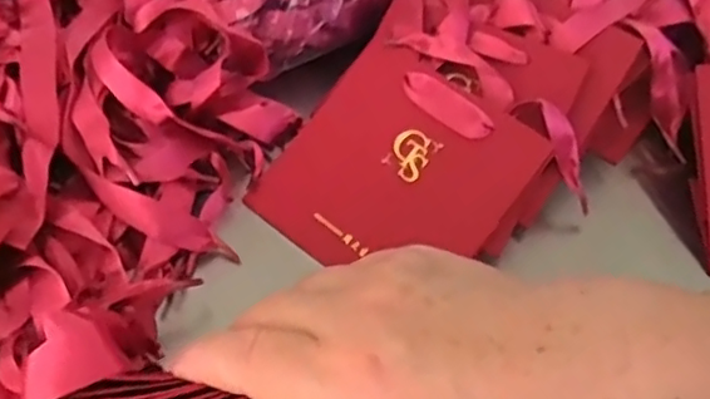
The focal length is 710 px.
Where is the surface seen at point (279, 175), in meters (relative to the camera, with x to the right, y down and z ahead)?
(-0.049, -0.016, 0.462)

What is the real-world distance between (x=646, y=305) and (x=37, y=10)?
0.409 m

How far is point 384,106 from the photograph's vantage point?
0.460 metres

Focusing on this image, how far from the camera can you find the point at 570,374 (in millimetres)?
211

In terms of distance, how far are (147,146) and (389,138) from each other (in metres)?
0.151

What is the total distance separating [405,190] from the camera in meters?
0.443

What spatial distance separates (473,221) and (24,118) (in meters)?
0.273

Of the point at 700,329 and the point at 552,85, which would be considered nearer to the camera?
the point at 700,329

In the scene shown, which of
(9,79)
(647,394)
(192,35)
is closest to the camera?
(647,394)

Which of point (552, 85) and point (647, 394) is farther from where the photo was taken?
point (552, 85)

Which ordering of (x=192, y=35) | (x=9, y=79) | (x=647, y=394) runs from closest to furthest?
(x=647, y=394) < (x=9, y=79) < (x=192, y=35)

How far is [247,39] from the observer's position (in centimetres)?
45.1

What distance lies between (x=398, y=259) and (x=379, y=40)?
252mm

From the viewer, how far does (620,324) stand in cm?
22.1

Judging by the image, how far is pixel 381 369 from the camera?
0.214 meters

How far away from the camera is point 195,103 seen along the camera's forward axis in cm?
44.3

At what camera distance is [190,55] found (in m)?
0.479

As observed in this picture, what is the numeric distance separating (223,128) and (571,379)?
0.314 meters

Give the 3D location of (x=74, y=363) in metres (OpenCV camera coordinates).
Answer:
(-0.099, 0.058, 0.251)

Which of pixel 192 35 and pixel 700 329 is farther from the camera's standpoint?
pixel 192 35

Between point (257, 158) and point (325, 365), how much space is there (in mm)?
271

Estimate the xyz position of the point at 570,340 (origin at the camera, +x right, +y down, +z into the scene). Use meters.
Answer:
(0.065, 0.043, 0.217)

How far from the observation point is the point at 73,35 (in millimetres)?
461
